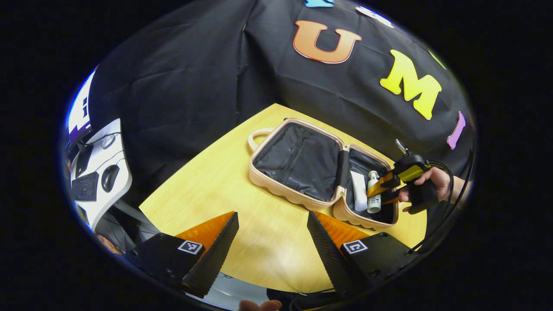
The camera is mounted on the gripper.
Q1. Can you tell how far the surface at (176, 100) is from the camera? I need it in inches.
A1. 17.4 in

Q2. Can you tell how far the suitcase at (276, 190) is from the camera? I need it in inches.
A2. 12.1 in

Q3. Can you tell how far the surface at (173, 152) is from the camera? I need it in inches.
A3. 24.4 in

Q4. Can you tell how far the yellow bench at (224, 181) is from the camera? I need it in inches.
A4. 12.7 in

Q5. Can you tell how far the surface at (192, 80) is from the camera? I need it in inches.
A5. 16.6 in

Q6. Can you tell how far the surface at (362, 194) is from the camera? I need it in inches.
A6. 13.1 in

